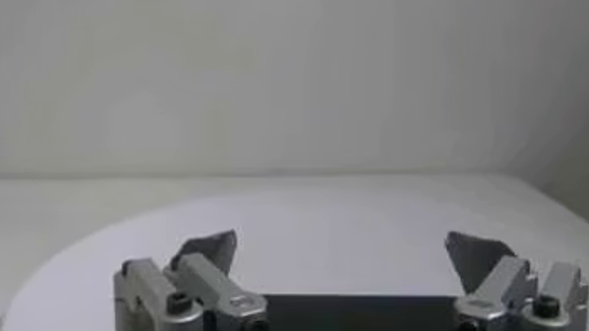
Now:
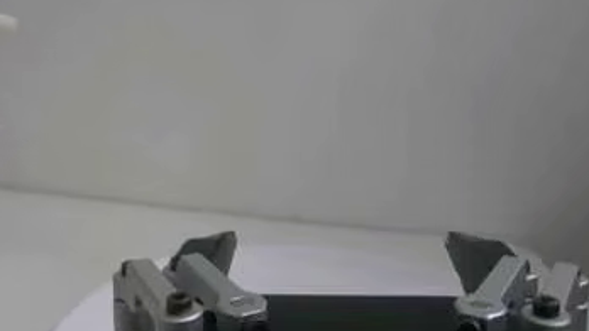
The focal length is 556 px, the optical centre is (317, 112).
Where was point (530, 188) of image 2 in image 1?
[510, 114]
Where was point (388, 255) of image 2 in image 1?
[372, 194]
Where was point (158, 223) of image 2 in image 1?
[145, 191]
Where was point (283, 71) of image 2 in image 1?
[250, 28]
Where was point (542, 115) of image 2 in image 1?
[513, 40]
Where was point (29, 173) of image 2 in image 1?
[16, 159]
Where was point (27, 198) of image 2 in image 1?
[17, 183]
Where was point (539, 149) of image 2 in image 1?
[513, 75]
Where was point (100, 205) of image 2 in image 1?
[88, 181]
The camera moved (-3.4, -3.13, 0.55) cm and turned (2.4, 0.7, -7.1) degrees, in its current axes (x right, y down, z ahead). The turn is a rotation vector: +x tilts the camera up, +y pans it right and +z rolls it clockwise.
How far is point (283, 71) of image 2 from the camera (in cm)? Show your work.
Match in image 1: (250, 28)
Lens distortion: small
Without the rotation = (250, 28) rotated by (-2.4, -0.7, 7.1) degrees = (253, 44)
Disparity in x = 253 - 283 = -30 px
Pixels from centre = 253 - 317 = -64 px
Depth = (focal length * move right - pixels from centre * move ahead) / disparity = (556 * (-3.4) - (-64) * 0.55) / (-30) = (-1890.4 - (-35.2)) / (-30) = -1855.2 / (-30) = 61.8 cm
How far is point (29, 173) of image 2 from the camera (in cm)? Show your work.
Match in image 1: (16, 159)
Lens distortion: small
Without the rotation = (16, 159) rotated by (-2.4, -0.7, 7.1) degrees = (1, 144)
Disparity in y = 144 - 173 = -29 px
Pixels from centre = 144 - 112 = 32 px
Depth = (focal length * move down - pixels from centre * move ahead) / disparity = (556 * (-3.13) - 32 * 0.55) / (-29) = (-1740.28 - 17.6) / (-29) = -1757.88 / (-29) = 60.6 cm
